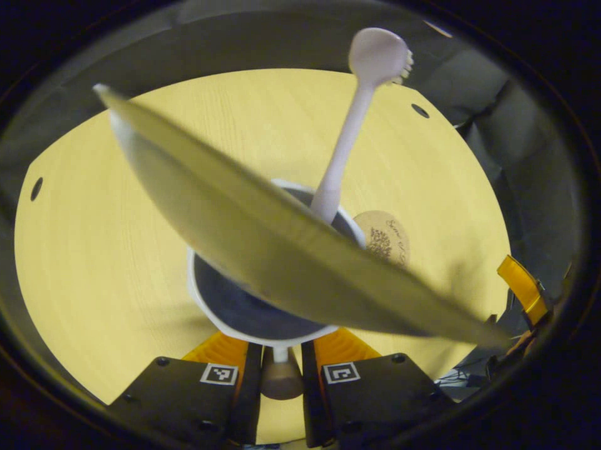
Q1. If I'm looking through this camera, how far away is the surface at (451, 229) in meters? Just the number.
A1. 0.26

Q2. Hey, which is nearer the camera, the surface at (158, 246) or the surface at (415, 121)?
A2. surface at (158, 246)

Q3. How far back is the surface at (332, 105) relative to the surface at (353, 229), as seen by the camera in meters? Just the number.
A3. 0.16

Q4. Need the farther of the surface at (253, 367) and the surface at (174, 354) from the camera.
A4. surface at (174, 354)

